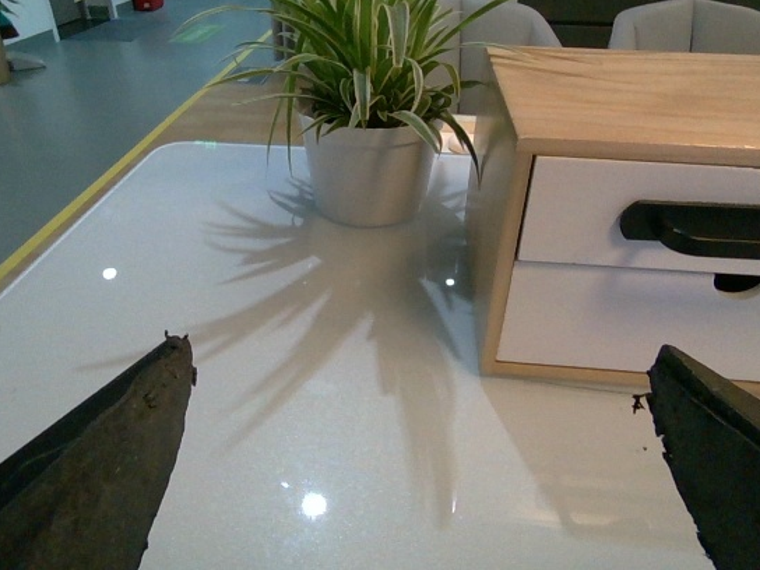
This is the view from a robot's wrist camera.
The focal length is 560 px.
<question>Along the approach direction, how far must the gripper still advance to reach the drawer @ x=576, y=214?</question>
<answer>Around 24.5 centimetres</answer>
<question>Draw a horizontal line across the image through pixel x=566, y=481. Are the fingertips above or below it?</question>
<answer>Above</answer>
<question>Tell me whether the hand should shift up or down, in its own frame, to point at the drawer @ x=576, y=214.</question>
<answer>Down</answer>
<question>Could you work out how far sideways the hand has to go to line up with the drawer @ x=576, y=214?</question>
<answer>12.9 centimetres to the right</answer>
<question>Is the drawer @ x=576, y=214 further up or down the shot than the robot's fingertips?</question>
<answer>Up</answer>
